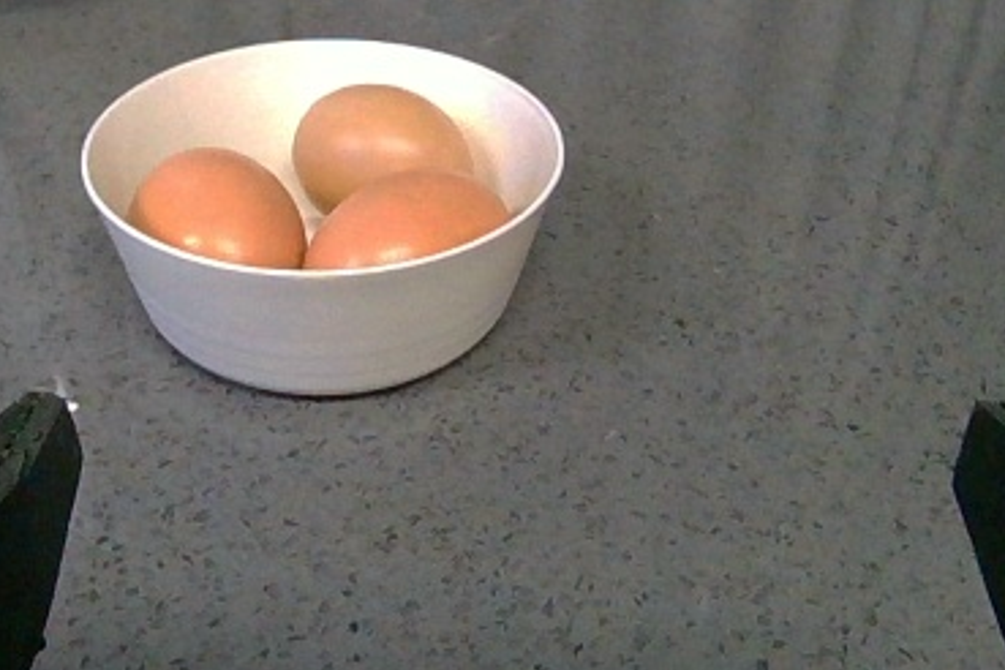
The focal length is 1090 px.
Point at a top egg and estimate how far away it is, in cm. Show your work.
Location: (363, 132)
Edges: (292, 161), (450, 119)
Span in the image = √((450 - 292)² + (161 - 119)²) = 163 px
Actual span ≈ 4.5 cm
Depth = focal length × actual span / span in the image = 1090 × 4.5 / 163 = 30.1 cm
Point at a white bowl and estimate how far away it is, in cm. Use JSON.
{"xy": [290, 333], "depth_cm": 23.2}
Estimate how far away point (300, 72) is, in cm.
31.5
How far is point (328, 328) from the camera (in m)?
0.231
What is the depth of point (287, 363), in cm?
24.0
